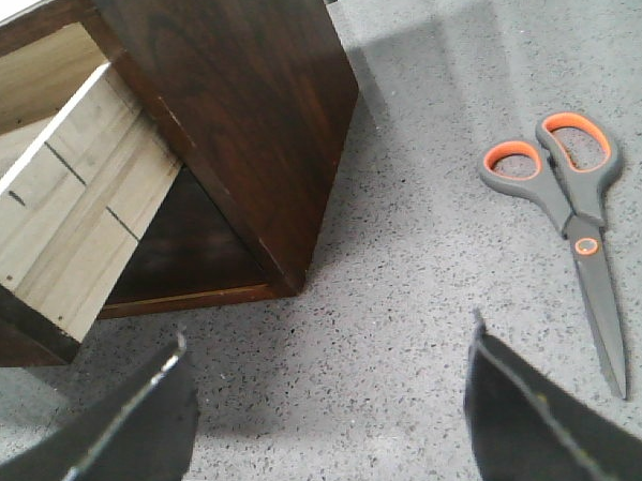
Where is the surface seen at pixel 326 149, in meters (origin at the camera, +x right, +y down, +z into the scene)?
(0.004, -0.072, 0.414)

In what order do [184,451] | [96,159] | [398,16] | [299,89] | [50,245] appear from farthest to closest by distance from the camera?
[398,16]
[299,89]
[96,159]
[50,245]
[184,451]

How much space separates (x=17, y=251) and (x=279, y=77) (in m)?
0.215

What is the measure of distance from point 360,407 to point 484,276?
0.327 feet

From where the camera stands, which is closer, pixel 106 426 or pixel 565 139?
pixel 106 426

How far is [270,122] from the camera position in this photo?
0.338 meters

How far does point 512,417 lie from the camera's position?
0.268ft

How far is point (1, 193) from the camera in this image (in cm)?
19.3

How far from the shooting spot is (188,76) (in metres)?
0.269

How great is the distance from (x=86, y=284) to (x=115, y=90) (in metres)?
0.092

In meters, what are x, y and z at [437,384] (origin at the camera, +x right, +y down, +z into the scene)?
(0.058, 0.072, 0.263)

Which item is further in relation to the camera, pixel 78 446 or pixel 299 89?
pixel 299 89

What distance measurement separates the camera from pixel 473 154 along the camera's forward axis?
37.1 cm

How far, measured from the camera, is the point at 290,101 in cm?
36.8

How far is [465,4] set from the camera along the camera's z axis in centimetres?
53.9

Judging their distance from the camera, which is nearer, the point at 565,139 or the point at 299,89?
the point at 565,139

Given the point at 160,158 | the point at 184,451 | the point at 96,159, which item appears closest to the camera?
the point at 184,451

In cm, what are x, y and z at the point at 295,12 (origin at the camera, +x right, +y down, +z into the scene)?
(-1.9, -17.2, 39.6)

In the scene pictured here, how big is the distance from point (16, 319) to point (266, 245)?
0.482 ft

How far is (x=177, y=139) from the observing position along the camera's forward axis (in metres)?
0.263

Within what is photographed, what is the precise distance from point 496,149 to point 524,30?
17.3cm

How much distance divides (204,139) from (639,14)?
0.351 meters

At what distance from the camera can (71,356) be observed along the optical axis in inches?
8.29
